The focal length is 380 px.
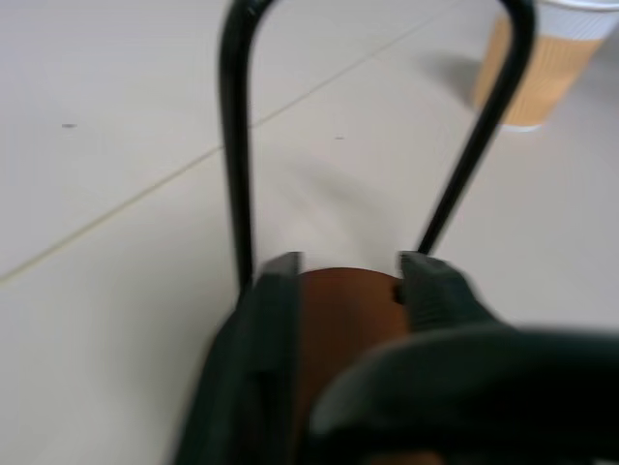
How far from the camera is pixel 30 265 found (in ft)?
0.60

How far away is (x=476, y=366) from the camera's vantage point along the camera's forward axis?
0.222 feet

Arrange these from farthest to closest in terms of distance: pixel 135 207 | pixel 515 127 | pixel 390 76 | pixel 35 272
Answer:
pixel 390 76 > pixel 515 127 > pixel 135 207 > pixel 35 272

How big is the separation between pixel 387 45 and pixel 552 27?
17.3cm

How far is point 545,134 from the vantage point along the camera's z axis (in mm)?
282

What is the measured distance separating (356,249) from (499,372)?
0.13 metres

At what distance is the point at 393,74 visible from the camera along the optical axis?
0.33 meters

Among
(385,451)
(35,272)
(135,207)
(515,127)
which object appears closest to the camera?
(385,451)

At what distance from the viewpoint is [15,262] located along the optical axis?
0.599 ft

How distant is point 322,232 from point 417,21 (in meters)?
0.33

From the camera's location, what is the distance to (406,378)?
7.0 cm

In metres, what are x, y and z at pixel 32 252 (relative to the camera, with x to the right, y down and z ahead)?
(-0.139, 0.009, 0.187)

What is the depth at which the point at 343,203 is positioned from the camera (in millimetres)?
217

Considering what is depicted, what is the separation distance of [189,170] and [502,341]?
202mm

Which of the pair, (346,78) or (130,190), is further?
(346,78)

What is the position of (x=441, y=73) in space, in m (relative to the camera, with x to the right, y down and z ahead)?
(0.116, -0.143, 0.334)

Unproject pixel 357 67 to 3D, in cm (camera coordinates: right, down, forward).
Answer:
(4.1, -14.7, 33.2)

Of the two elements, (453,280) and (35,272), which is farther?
(35,272)

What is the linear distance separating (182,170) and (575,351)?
215mm

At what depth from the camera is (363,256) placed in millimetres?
193

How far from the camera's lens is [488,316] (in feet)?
0.26

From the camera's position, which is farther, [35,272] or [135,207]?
[135,207]

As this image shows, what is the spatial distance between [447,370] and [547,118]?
0.992 feet
